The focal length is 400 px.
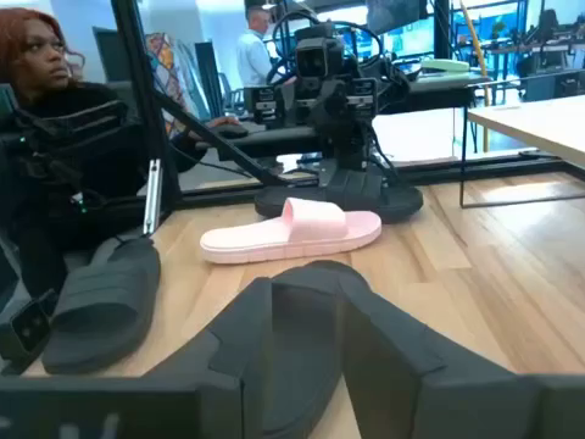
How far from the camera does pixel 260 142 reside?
1.09 meters

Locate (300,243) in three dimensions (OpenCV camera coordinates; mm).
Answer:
(10, 32, 531)

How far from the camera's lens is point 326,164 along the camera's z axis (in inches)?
33.49

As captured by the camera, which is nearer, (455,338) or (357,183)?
(455,338)

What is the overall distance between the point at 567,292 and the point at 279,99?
426mm

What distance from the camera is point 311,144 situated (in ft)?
3.56

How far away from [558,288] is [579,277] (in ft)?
0.11

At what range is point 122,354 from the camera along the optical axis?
0.38 metres

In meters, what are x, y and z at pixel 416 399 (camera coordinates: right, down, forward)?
(0.019, 0.028, 0.062)

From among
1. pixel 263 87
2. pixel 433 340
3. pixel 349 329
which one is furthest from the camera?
pixel 263 87

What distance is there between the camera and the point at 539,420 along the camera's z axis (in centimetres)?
3.9

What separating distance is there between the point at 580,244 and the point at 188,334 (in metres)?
0.46

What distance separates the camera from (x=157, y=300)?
476mm

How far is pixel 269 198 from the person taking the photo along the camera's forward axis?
26.58 inches

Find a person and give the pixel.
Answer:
(29,73)

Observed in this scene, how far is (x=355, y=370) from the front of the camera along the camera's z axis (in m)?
0.09

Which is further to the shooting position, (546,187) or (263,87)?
(546,187)

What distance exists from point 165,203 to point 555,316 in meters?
0.65
